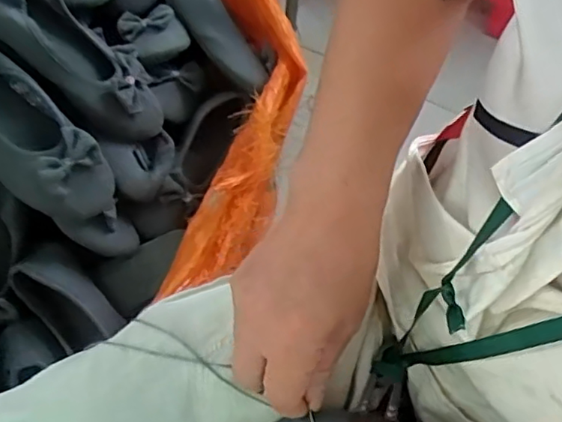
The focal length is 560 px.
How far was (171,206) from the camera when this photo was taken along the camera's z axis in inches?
27.68

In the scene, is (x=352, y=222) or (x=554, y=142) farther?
(x=352, y=222)

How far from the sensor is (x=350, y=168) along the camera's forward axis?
1.041 feet

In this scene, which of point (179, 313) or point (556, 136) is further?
point (179, 313)

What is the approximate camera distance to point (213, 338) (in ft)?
1.195

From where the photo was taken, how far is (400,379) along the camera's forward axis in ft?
1.172

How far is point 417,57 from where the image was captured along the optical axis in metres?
0.337

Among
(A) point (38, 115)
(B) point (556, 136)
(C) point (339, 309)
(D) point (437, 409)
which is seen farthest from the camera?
(A) point (38, 115)

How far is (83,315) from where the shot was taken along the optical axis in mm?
633

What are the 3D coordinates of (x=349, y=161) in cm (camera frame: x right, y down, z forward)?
(3.8, -2.8, 31.7)

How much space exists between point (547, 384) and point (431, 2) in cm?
22.0

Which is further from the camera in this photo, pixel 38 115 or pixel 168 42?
pixel 168 42

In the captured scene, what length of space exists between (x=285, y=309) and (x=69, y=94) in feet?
1.426

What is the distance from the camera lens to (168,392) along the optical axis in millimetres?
339

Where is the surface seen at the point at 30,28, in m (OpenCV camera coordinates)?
(-0.257, -0.187, 0.586)

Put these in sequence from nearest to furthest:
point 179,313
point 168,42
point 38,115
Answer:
1. point 179,313
2. point 38,115
3. point 168,42

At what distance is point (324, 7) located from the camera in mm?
1296

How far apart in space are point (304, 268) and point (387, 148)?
0.284ft

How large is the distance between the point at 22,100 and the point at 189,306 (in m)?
0.360

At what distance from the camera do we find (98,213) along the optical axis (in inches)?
24.78

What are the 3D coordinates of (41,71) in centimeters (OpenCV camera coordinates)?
(-25.3, -14.7, 60.2)

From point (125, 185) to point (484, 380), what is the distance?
483mm

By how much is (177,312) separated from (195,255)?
19.5 cm
